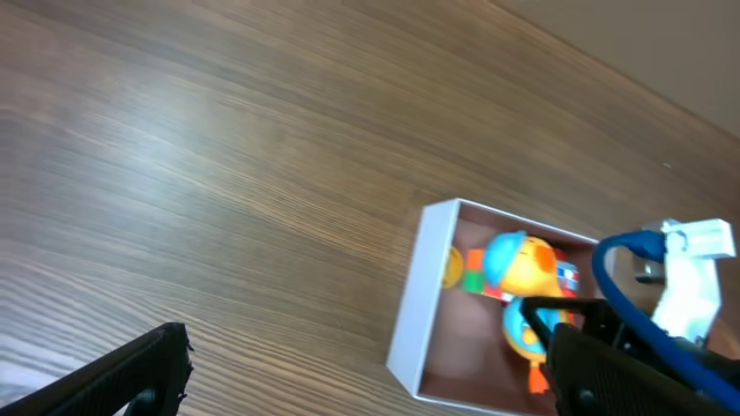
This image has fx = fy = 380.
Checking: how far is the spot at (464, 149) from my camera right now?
47.2 centimetres
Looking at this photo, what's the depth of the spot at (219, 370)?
38.5 centimetres
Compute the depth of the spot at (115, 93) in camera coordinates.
39.0 centimetres
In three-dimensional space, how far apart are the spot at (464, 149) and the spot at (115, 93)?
39.7 centimetres
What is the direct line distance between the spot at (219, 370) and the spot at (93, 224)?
19.5 centimetres
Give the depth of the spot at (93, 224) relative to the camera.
37.3 centimetres
